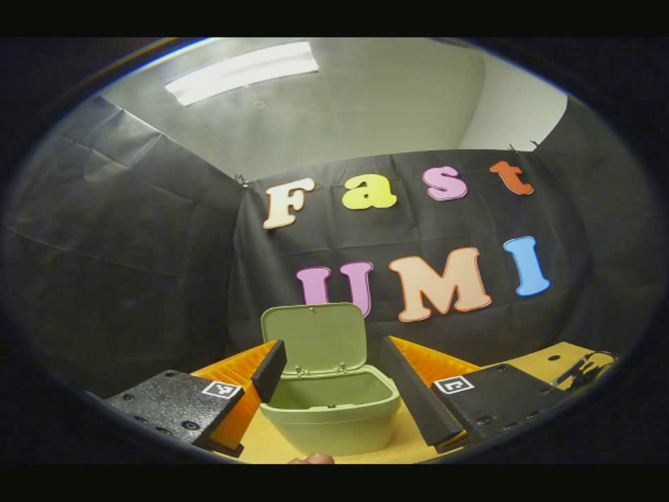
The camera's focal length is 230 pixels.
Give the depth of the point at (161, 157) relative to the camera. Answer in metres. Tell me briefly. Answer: 0.644 m or so.
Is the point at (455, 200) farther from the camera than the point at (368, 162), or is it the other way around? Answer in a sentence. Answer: The point at (368, 162) lies farther out.
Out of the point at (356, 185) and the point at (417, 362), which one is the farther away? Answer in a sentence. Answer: The farther one is the point at (356, 185).
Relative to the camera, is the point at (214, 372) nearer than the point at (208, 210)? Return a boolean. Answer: True
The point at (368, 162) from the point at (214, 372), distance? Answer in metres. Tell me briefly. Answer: About 1.169 m apart.
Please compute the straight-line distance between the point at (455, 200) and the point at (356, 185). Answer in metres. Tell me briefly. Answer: ~0.462 m
